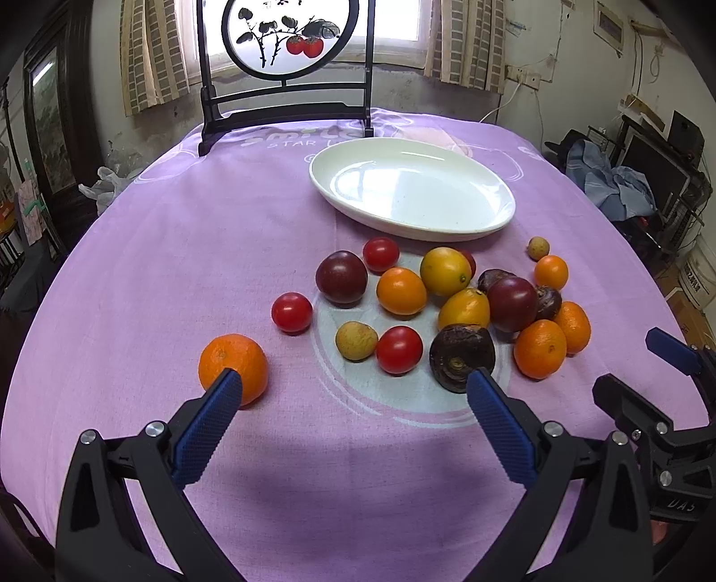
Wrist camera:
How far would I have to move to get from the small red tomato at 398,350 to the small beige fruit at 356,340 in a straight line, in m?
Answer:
A straight line from the small red tomato at 398,350 to the small beige fruit at 356,340 would be 0.027m long.
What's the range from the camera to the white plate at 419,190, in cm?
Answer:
Measured from the camera, the white plate at 419,190 is 32.6cm away.
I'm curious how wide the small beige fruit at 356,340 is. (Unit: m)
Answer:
The small beige fruit at 356,340 measures 0.026m across.
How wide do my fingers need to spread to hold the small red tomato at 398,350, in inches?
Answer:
Side to side, the width of the small red tomato at 398,350 is about 1.2in.
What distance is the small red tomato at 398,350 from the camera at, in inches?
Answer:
Relative to the camera, the small red tomato at 398,350 sits at a depth of 6.5in.
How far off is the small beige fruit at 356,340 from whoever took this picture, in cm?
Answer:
The small beige fruit at 356,340 has a depth from the camera of 17.1cm.
